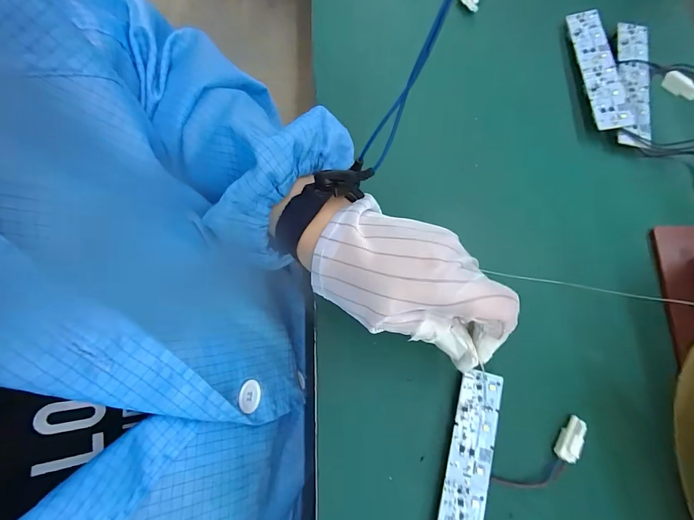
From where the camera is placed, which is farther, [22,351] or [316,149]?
[316,149]

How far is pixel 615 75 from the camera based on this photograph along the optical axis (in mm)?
284

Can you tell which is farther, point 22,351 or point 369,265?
point 369,265

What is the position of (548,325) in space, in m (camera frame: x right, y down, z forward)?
(0.143, 0.047, 0.245)

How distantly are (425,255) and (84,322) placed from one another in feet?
0.500

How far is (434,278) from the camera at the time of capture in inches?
6.74

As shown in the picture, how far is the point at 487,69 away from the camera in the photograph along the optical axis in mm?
327

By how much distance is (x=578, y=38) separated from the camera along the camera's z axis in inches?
11.97

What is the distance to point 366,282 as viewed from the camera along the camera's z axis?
181 mm

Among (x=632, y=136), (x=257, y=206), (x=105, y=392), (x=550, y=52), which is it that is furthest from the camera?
(x=550, y=52)

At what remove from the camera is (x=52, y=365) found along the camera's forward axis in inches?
5.25

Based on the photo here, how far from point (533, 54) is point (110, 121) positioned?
345 mm

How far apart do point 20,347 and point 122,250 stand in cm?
6.4

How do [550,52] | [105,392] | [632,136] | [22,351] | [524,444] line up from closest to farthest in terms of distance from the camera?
[22,351] → [105,392] → [524,444] → [632,136] → [550,52]

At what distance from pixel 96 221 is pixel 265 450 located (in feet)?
0.552

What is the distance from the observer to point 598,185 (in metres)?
0.278

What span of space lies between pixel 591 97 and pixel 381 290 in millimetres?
258

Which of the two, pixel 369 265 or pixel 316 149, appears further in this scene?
pixel 316 149

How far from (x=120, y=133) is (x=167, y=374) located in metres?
0.123

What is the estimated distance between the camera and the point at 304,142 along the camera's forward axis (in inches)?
7.91

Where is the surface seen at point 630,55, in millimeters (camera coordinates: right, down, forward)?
(243, -175, 293)

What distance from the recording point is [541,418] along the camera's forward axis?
0.227 metres

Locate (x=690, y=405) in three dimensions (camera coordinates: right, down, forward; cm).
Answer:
(19.3, 8.2, 19.2)
